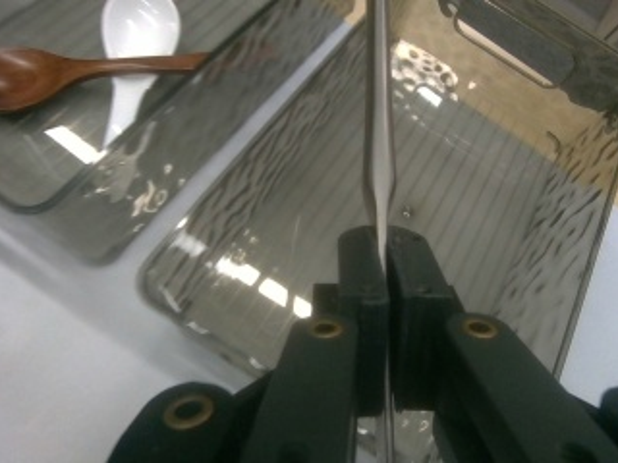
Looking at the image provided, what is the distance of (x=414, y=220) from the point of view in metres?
0.26

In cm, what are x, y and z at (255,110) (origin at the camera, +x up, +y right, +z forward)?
(7.6, -3.3, 26.6)

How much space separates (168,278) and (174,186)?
0.07 metres

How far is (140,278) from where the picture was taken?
5.88 inches

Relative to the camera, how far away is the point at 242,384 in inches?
8.40

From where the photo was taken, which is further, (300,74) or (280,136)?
(300,74)

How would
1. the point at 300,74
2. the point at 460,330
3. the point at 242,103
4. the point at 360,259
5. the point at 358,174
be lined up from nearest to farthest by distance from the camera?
1. the point at 460,330
2. the point at 360,259
3. the point at 242,103
4. the point at 358,174
5. the point at 300,74

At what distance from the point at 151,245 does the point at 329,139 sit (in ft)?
0.41

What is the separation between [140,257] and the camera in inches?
8.99

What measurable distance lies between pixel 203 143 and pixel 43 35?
130 mm

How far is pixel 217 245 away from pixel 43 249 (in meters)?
0.09

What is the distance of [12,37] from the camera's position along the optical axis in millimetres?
261

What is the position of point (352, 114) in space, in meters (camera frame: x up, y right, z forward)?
(0.078, 0.029, 0.278)

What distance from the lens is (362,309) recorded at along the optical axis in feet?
0.24

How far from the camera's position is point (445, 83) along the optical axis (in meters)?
0.30

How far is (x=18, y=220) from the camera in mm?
226

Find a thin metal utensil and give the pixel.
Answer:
(377,116)
